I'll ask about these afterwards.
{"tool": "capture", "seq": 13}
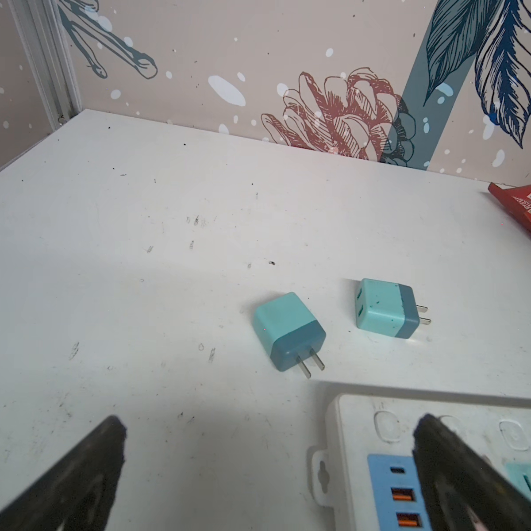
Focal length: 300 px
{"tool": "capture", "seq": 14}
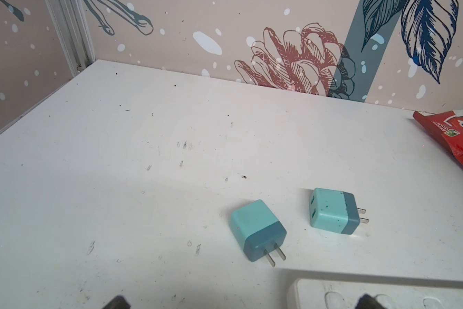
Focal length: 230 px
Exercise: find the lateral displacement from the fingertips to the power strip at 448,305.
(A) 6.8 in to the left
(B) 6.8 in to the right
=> (B)
